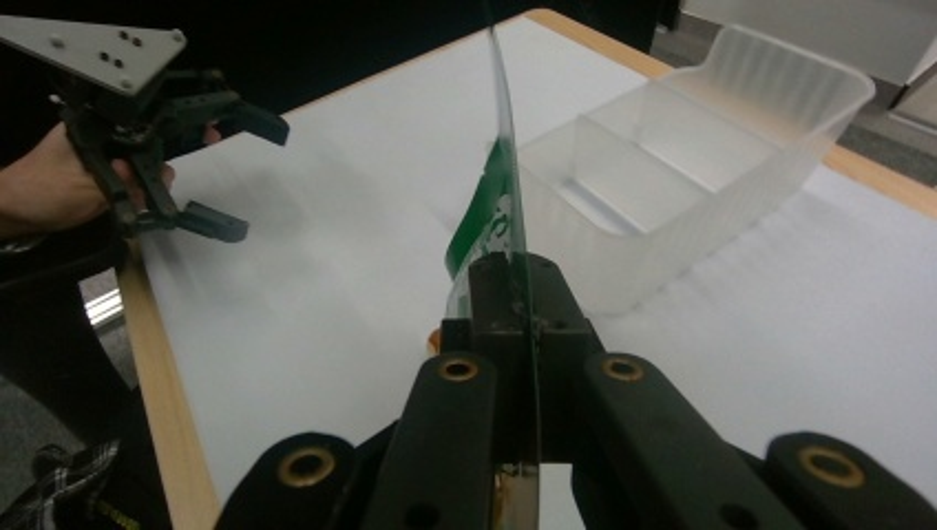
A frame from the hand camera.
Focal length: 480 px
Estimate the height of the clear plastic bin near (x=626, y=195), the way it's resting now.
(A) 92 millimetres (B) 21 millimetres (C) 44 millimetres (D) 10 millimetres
A
